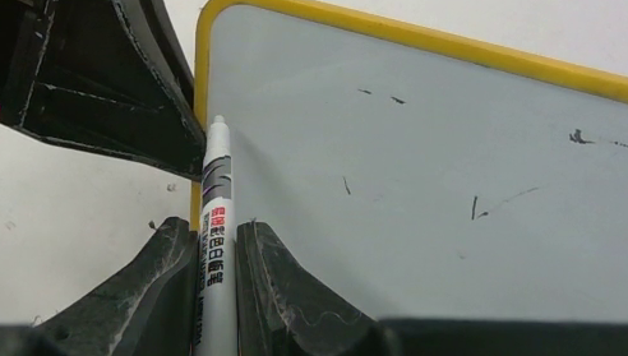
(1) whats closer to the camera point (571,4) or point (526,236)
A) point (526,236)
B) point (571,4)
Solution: A
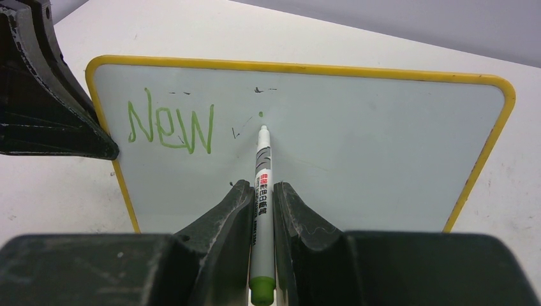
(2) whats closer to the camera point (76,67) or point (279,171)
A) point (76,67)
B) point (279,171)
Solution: B
